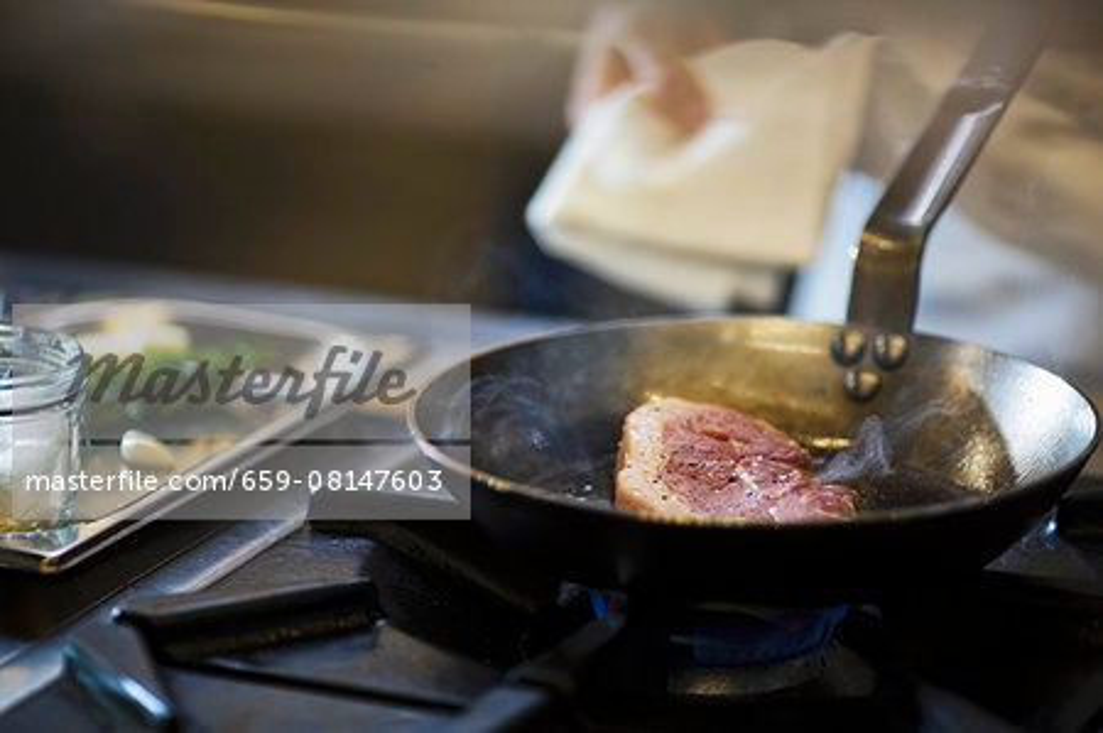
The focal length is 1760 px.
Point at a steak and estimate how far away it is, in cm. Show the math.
Position in the image: (719, 467)
Endpoints: (621, 444), (854, 498)
Apparent size = sqrt((854 - 621)^2 + (498 - 444)^2) = 239 px
Real size ≈ 9.5 cm
Depth = focal length * real size / apparent size = 1760 * 9.5 / 239 = 70.0 cm
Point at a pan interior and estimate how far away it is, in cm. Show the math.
Position in the image: (773, 383)
Endpoints: (420, 398), (1091, 422)
Apparent size = sqrt((1091 - 420)^2 + (422 - 398)^2) = 671 px
Real size ≈ 28.9 cm
Depth = focal length * real size / apparent size = 1760 * 28.9 / 671 = 75.8 cm
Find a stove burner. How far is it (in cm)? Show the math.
Position in the image: (743, 633)
Endpoints: (594, 611), (829, 636)
Apparent size = sqrt((829 - 594)^2 + (636 - 611)^2) = 236 px
Real size ≈ 8.4 cm
Depth = focal length * real size / apparent size = 1760 * 8.4 / 236 = 62.6 cm
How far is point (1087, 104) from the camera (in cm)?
89.7
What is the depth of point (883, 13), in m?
0.91
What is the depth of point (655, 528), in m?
0.57
